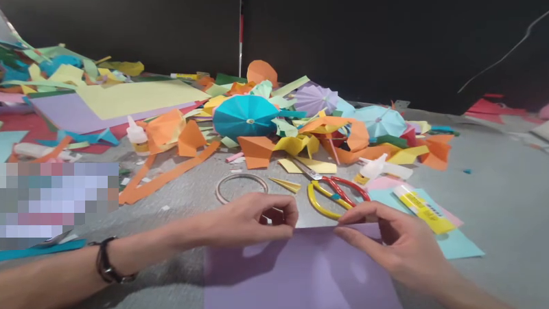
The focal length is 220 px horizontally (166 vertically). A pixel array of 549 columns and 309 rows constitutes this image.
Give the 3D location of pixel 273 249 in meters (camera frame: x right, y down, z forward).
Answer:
(-0.002, 0.155, 0.272)

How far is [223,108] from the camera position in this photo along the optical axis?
0.434 meters

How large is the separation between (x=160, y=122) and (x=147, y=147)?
0.068 meters

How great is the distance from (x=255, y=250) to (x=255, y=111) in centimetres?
32.3

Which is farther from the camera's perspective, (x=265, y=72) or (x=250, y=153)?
(x=265, y=72)

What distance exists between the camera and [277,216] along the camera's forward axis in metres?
0.307

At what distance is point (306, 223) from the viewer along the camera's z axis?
0.341 meters

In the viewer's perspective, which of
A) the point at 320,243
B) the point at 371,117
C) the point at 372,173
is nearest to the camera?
the point at 320,243

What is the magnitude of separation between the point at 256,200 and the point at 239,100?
29.1cm

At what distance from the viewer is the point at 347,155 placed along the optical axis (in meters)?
0.470

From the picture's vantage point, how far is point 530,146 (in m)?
0.684

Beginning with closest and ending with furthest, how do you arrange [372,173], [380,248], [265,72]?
[380,248] → [372,173] → [265,72]

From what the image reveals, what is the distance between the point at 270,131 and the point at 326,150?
0.451ft

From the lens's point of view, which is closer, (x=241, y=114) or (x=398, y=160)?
(x=241, y=114)

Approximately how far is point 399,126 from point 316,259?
457mm

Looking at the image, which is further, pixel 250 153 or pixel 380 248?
pixel 250 153

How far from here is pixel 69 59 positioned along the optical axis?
2.121 ft

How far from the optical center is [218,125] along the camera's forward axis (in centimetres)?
44.0

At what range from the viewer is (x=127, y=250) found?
20.4 cm

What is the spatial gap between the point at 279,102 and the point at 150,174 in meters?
0.373

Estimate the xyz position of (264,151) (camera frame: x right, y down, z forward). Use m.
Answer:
(-0.020, -0.007, 0.436)

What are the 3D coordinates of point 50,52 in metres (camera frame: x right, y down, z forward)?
(-0.693, -0.421, 0.662)

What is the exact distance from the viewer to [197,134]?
427mm
